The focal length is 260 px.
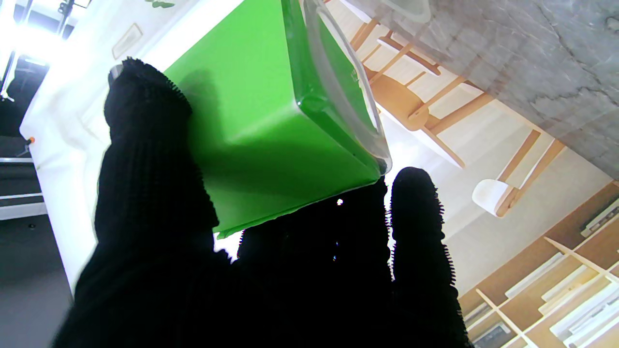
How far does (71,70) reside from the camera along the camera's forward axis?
0.963 meters

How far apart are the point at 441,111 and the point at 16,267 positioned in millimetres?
1883

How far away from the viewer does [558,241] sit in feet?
1.102

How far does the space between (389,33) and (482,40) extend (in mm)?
259

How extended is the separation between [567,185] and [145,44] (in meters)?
1.072

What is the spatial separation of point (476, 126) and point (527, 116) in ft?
0.212

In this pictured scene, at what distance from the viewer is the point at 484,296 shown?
0.344 metres

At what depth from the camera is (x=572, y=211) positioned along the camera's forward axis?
0.341 m

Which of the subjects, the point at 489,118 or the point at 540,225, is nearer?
the point at 540,225

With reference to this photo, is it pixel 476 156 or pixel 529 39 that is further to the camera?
pixel 476 156

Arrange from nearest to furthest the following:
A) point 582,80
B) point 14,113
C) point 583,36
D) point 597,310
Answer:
point 583,36 → point 582,80 → point 597,310 → point 14,113

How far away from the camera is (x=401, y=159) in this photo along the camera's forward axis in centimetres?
44.2

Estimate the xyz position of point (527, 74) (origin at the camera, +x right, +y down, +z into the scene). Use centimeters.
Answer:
(26.0, -11.9, 30.1)

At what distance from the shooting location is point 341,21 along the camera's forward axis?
58.7 centimetres

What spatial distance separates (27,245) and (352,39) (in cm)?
170.8

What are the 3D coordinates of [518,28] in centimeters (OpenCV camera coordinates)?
(20.8, -14.4, 25.0)

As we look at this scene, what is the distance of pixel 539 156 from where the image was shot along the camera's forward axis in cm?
37.3

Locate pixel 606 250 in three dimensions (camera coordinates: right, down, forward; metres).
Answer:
(0.374, 0.090, 0.316)

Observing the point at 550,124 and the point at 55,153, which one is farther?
the point at 55,153

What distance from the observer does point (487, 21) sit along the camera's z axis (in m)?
0.278

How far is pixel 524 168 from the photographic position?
375 millimetres

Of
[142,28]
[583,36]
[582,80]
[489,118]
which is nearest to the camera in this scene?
[583,36]

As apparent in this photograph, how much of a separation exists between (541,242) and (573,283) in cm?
5.4
